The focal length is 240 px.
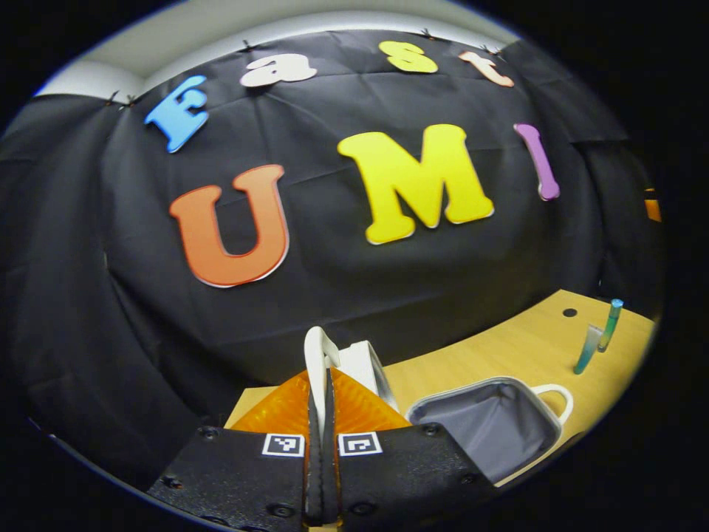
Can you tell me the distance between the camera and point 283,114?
449mm

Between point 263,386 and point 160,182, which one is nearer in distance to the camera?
point 160,182

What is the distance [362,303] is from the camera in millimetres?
556

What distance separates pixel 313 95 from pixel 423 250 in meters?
0.539

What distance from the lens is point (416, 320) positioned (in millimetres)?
585

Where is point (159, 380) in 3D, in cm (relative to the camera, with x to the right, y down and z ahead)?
(-54.2, 38.0, 41.2)

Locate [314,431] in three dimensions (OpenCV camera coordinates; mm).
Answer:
(-12, 67, 63)

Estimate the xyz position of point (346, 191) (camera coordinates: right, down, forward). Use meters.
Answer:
(-0.016, -0.194, 0.509)

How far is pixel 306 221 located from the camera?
502 millimetres

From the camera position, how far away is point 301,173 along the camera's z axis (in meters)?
0.484

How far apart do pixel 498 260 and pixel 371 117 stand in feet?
1.842

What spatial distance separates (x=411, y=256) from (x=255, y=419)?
1.738 ft

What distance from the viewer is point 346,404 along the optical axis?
87 mm

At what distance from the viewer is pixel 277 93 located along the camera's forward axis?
0.430m

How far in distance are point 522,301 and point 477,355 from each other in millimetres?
333

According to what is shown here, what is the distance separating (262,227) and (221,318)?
0.914 ft

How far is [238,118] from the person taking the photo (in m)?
0.428

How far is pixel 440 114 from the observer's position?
20.03 inches

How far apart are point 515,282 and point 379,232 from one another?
1.614 feet
